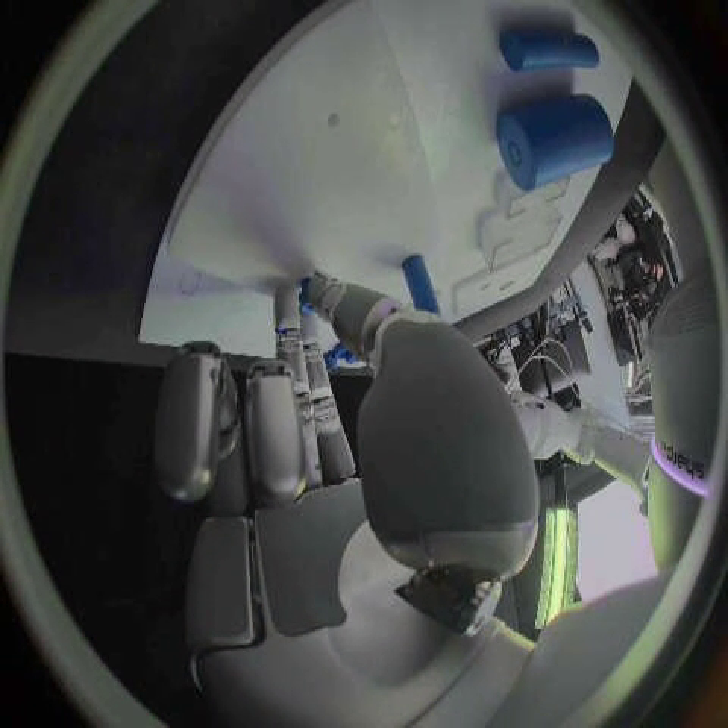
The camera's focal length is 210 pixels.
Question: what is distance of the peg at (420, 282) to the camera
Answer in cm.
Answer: 12.7 centimetres

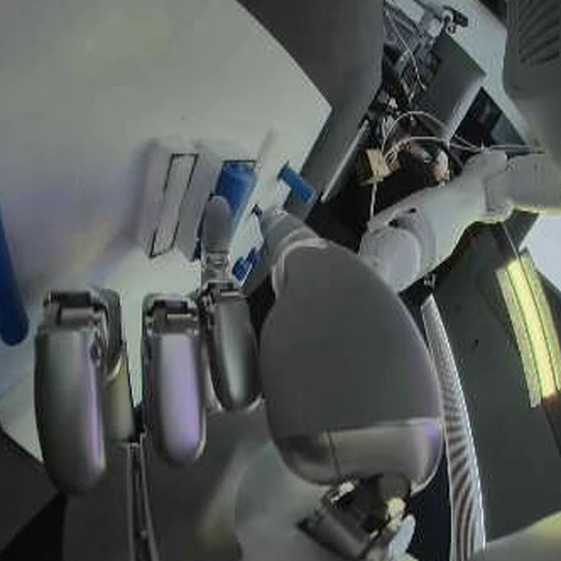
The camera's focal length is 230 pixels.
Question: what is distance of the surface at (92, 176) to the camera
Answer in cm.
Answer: 6.8 centimetres

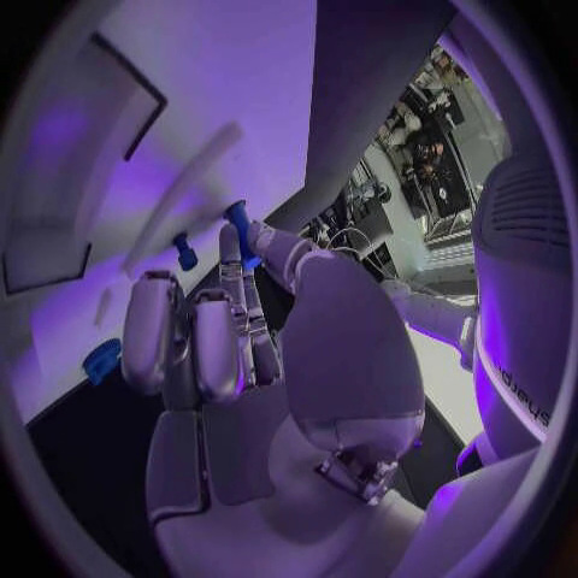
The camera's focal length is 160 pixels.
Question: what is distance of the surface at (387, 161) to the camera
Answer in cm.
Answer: 226.6 centimetres

